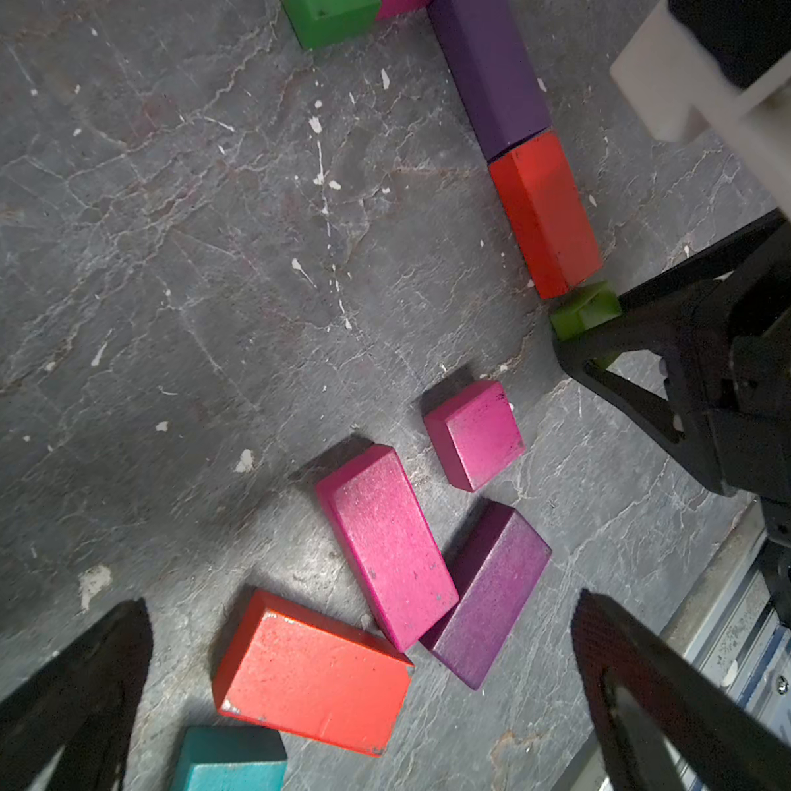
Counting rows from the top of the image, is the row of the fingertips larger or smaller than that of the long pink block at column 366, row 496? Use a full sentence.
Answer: The row number is larger for the fingertips.
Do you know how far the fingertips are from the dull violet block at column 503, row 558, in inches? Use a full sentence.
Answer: Measured at the fingertips, my distance to the dull violet block at column 503, row 558 is 3.8 in.
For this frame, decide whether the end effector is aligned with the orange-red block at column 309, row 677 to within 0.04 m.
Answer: nope
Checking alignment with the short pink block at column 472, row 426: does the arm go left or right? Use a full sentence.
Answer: Aligning the TCP with the short pink block at column 472, row 426 requires a shift to the right.
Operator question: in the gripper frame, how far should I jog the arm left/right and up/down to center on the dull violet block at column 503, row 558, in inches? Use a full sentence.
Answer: To center the dull violet block at column 503, row 558 on the tool axis, the gripper moves 2.2 in right and 1.9 in down.
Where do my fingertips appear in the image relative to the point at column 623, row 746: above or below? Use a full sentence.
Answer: In the image, the fingertips are above the point at column 623, row 746.
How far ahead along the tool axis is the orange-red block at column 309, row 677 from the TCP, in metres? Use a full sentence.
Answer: Ignoring sideways offset, the orange-red block at column 309, row 677 is ahead of the fingertips along the tool axis by 0.022 m.
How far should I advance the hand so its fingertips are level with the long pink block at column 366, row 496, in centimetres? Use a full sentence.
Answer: Along the gripper's pointing direction, the long pink block at column 366, row 496 lies ahead of the fingertips by 5.4 cm.
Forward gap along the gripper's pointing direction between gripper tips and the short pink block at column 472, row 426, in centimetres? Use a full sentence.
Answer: Only counting the approach direction, the short pink block at column 472, row 426 is forward of the fingertip plane by 8.0 cm.
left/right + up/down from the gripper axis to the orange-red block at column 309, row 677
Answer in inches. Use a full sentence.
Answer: Aligning the claw with the orange-red block at column 309, row 677 in the gripper's own frame takes 0.7 in left and 2.1 in down.
